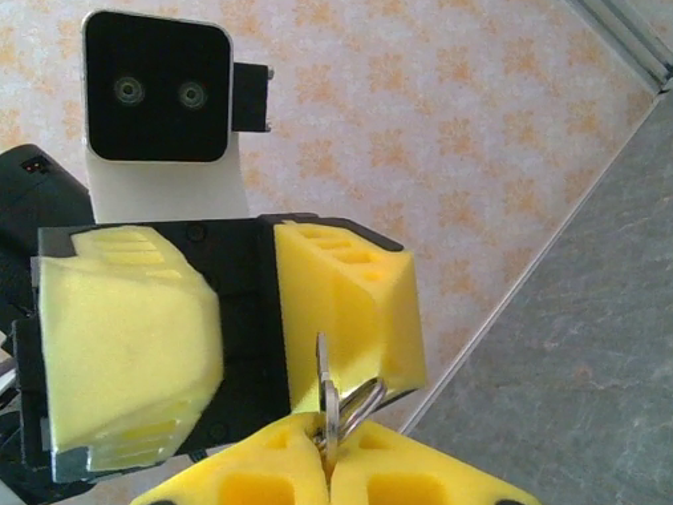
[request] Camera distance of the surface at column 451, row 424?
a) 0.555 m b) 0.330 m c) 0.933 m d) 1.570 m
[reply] a)
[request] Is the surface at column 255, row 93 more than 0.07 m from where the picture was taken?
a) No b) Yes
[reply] b)
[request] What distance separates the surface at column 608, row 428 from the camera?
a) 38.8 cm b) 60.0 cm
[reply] a)
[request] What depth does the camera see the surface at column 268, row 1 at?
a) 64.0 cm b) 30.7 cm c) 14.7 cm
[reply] a)
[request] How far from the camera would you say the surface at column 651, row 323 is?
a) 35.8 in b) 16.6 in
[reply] b)
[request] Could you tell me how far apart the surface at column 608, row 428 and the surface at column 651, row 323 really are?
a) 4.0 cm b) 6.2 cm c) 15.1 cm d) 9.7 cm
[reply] d)
